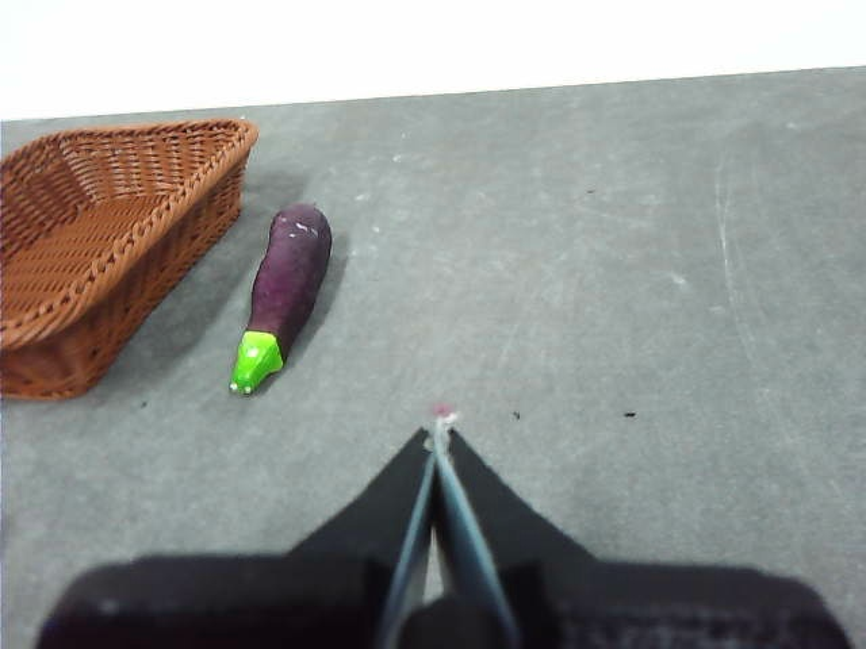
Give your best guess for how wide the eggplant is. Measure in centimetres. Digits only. 3.5
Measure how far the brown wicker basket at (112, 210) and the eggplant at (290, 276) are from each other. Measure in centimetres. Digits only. 24.8
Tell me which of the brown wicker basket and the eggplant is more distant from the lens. brown wicker basket
